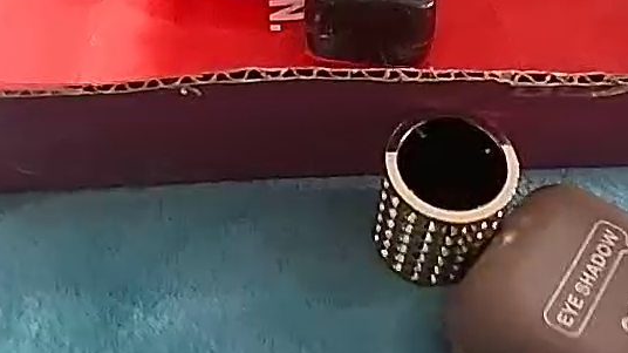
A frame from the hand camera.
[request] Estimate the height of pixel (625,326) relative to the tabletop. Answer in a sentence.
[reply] Measured up from the tabletop, pixel (625,326) is at 17mm.
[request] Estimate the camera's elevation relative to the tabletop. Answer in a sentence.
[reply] The lens's height over the tabletop is 126mm.
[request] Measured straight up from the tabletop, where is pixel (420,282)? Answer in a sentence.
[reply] Pixel (420,282) is 0mm above the tabletop.
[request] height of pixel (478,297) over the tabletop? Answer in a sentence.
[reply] Measured up from the tabletop, pixel (478,297) is at 15mm.
